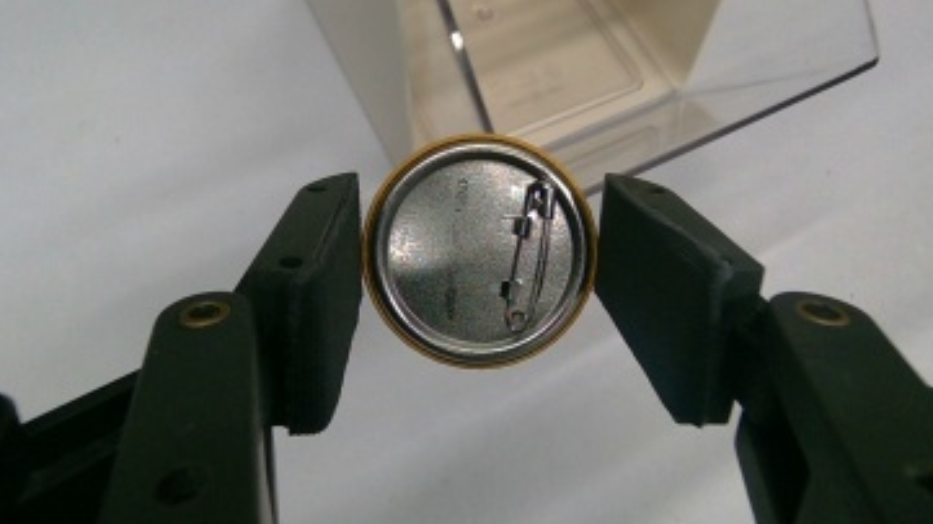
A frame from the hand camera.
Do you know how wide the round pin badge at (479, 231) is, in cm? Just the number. 4.3
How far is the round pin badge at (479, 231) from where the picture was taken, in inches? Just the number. 4.2
